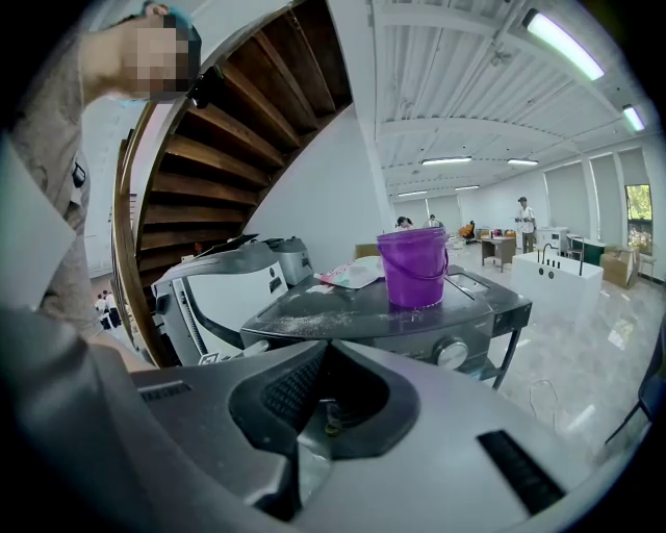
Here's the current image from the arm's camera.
Q: For this image, determine the depth of pixel x=288, y=213. Give it in centimetres. Leave out the unit.
A: 167
Q: Pixel x=301, y=195 vs pixel x=259, y=330: is the first one farther from the camera?
A: Yes
Q: Tell me whether pixel x=419, y=148 is closer to the camera than pixel x=435, y=138.
A: No
